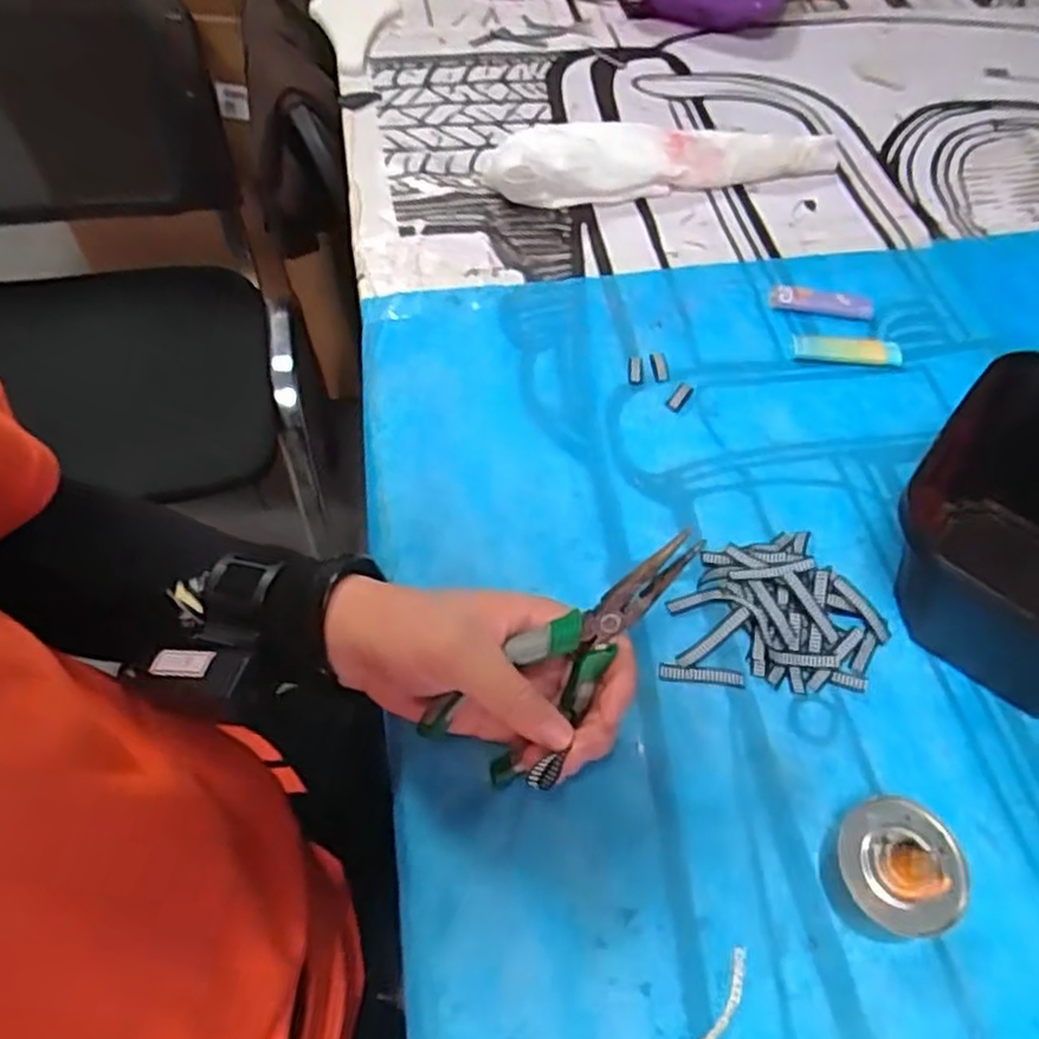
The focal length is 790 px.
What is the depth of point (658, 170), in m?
0.671
